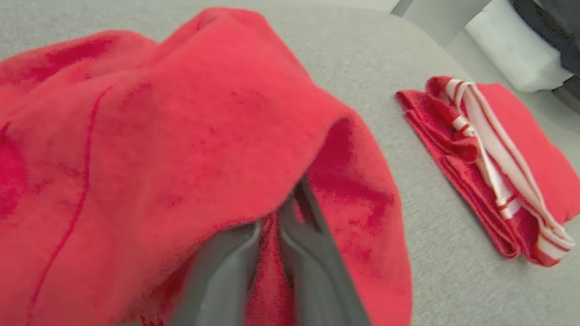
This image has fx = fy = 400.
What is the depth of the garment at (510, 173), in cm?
31.1
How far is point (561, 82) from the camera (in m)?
1.558
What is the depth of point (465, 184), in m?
0.324
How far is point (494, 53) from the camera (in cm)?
158.8
